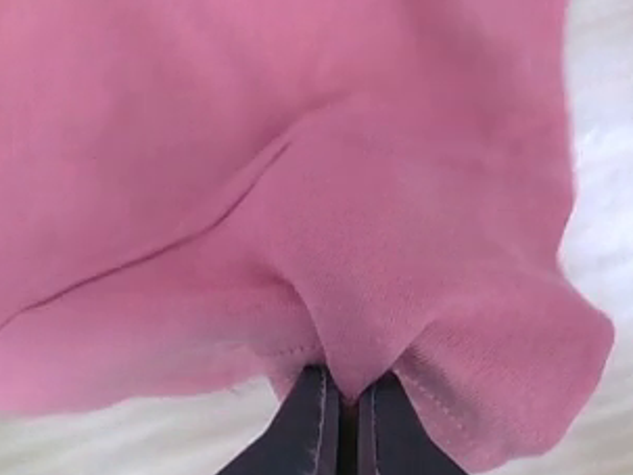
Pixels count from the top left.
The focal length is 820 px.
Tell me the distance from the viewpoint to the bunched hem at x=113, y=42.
roughly 304mm

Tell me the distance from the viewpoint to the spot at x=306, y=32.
roughly 294mm

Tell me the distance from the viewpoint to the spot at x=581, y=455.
roughly 314mm

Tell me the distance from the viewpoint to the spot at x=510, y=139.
roughly 294mm

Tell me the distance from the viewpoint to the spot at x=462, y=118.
roughly 295mm

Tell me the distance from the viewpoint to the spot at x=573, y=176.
roughly 297mm

